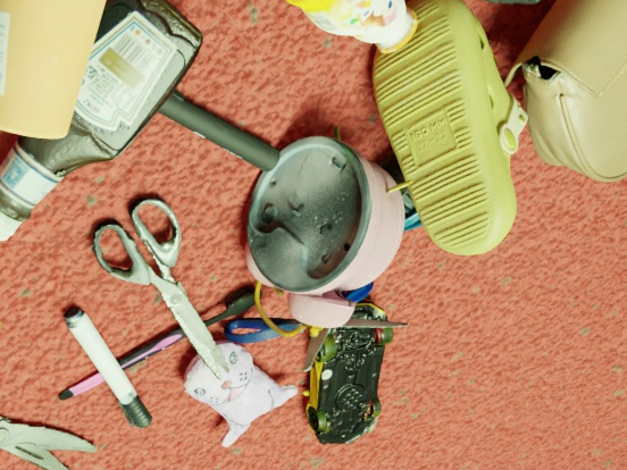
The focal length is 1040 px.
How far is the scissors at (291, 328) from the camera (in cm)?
83.2
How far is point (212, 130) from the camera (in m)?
0.74
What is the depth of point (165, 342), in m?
0.85
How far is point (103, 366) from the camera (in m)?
0.83
